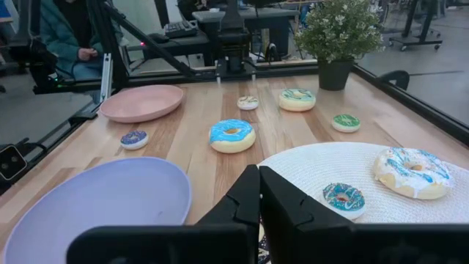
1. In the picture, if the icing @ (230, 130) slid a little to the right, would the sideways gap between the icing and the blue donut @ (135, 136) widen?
Yes
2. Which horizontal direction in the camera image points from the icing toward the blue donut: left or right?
Left
